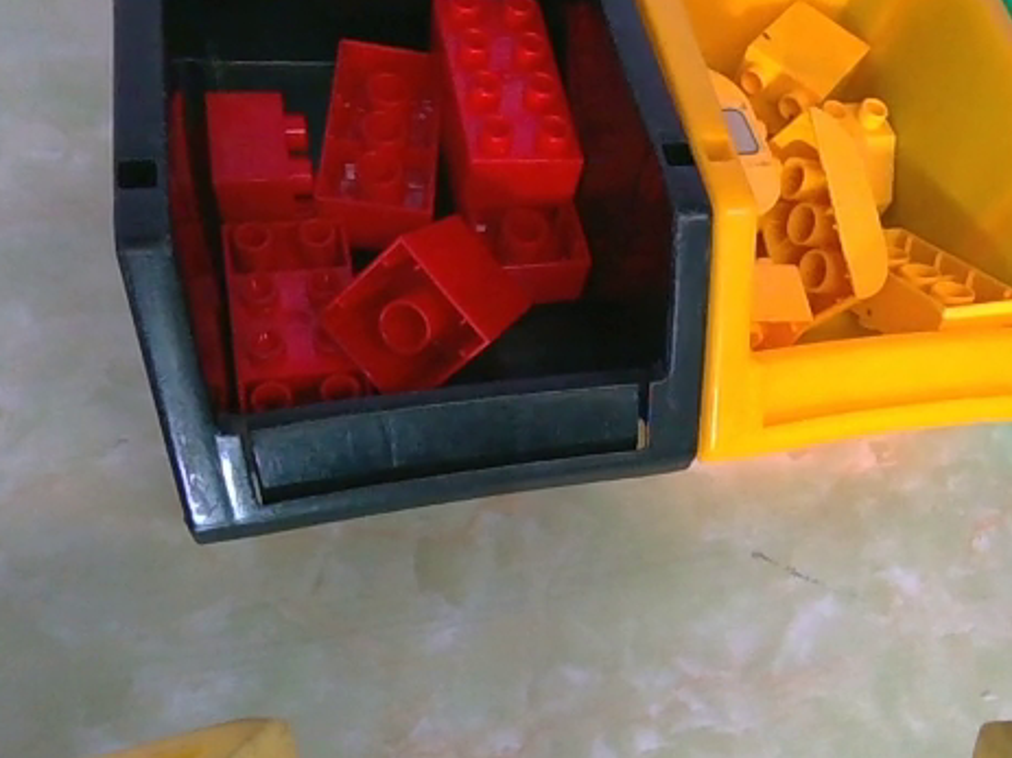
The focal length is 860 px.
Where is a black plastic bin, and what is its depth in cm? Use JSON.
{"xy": [232, 5], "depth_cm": 25.7}
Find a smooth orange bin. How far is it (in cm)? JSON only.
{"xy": [1004, 182], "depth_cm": 25.7}
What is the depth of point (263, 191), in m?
0.224
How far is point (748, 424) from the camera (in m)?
0.219
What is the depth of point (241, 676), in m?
0.202
